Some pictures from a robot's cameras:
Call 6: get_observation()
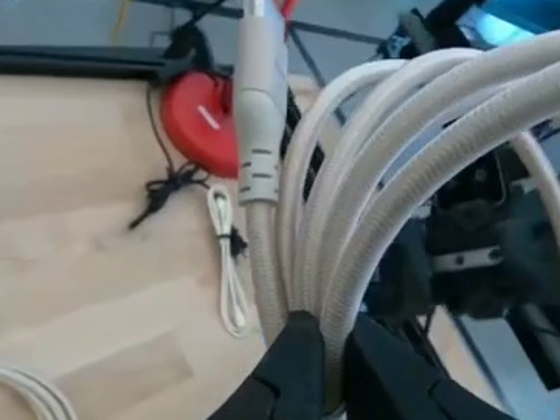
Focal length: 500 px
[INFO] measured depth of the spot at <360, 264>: 3.7 inches.
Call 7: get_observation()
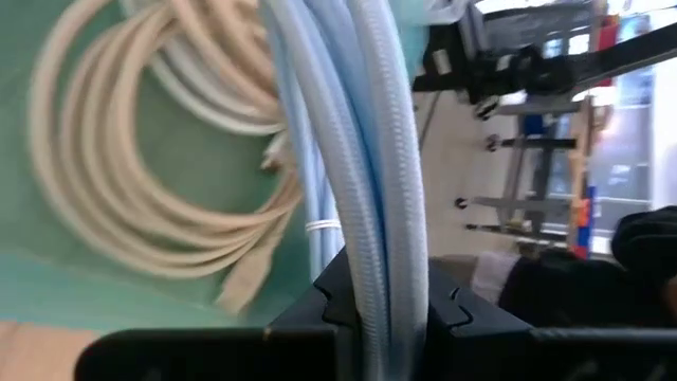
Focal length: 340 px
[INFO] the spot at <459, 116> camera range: 124.8 inches.
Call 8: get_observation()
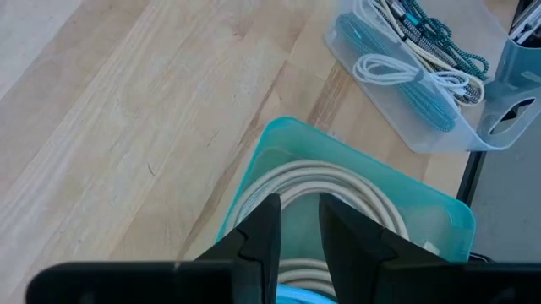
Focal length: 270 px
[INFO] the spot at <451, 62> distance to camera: 12.0 inches.
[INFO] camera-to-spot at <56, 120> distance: 9.0 inches.
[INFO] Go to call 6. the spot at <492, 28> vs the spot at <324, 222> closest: The spot at <324, 222>.
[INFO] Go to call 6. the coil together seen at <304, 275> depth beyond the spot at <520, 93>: 1.0 inches.
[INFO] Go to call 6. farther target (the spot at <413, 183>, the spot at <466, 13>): The spot at <466, 13>.
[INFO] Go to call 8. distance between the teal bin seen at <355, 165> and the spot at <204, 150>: 5.7 inches.
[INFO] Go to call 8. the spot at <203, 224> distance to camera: 9.3 inches.
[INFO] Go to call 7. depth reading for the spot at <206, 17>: 6.1 inches.
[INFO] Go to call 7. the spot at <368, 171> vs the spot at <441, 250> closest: The spot at <368, 171>.
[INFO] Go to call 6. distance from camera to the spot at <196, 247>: 21.5 inches.
